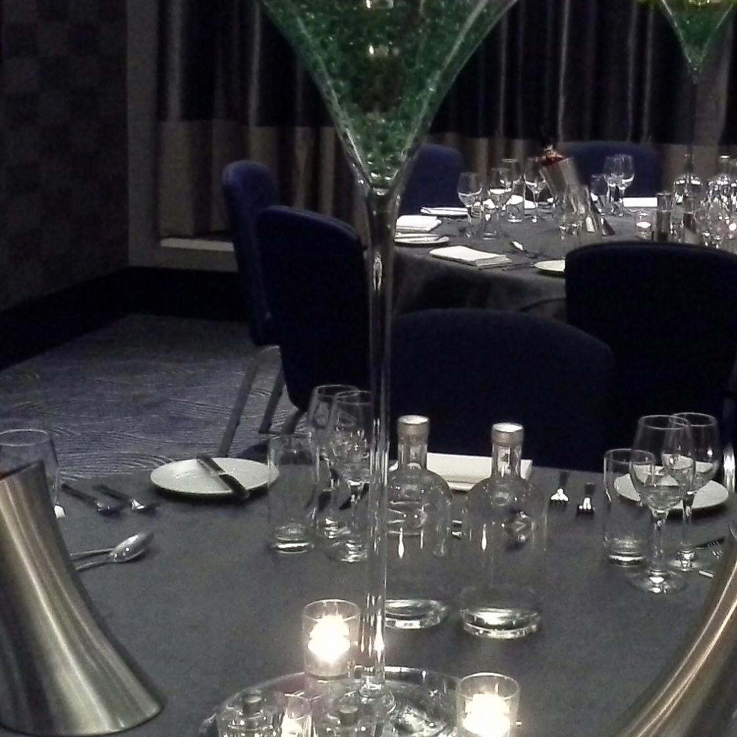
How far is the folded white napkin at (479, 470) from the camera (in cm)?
203.9
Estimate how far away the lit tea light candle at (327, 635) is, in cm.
142.6
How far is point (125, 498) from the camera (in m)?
1.90
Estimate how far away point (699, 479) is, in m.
1.73
